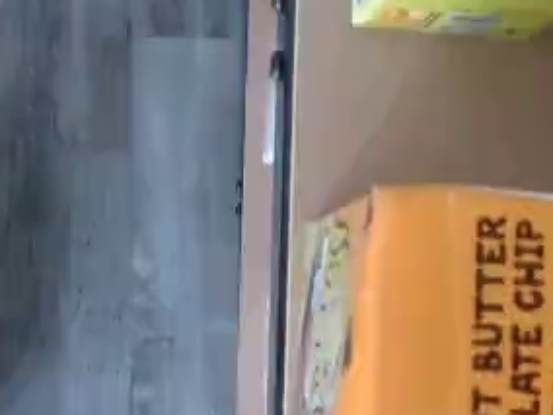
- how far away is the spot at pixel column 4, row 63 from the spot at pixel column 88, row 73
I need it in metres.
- 0.072 meters
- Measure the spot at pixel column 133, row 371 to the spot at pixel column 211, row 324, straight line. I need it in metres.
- It comes to 0.079 meters.
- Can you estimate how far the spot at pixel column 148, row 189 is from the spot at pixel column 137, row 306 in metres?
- approx 0.103 meters
